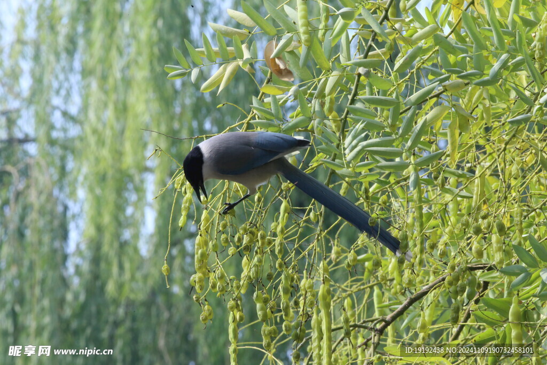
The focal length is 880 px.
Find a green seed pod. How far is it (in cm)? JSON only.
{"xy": [516, 321], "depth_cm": 97.1}
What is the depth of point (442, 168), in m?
1.06
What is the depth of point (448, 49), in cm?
99.8
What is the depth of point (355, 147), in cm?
101.6
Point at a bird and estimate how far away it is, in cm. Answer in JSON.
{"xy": [266, 164], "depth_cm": 124.9}
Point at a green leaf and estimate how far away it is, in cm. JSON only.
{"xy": [453, 140], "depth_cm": 101.2}
